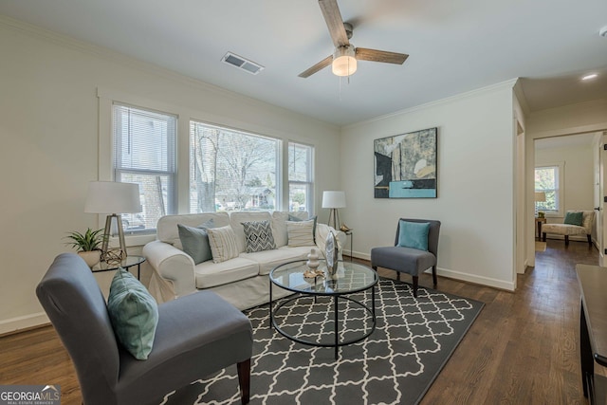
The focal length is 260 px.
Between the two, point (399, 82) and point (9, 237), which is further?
point (399, 82)

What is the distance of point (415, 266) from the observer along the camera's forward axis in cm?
290

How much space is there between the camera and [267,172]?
13.1ft

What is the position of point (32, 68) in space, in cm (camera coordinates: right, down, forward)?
(-234, -116, 221)

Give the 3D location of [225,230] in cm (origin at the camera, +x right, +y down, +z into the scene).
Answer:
(-87, 30, 283)

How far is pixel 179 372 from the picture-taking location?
1.21 meters

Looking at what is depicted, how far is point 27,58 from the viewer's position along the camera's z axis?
86.3 inches

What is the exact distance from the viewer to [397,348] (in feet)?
6.39

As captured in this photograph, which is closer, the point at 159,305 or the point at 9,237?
the point at 159,305

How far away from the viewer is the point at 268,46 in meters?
2.42

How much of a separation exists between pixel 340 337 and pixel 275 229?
1761 millimetres

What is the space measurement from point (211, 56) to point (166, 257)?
201 cm

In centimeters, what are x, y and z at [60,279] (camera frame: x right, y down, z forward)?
(-86, 27, 90)

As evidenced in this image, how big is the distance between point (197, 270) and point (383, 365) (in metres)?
1.71

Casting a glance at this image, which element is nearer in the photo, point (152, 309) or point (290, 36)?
point (152, 309)

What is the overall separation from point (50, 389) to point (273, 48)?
2.97 meters

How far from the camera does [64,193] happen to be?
235cm

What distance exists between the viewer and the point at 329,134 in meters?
4.93

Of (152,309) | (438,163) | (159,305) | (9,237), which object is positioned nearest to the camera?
(152,309)

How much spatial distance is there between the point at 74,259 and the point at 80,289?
432mm

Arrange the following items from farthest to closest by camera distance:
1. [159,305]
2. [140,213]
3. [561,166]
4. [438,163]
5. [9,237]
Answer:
[561,166] > [438,163] > [140,213] > [9,237] > [159,305]

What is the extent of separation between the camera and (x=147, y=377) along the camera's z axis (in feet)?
3.65

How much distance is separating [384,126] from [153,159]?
3562mm
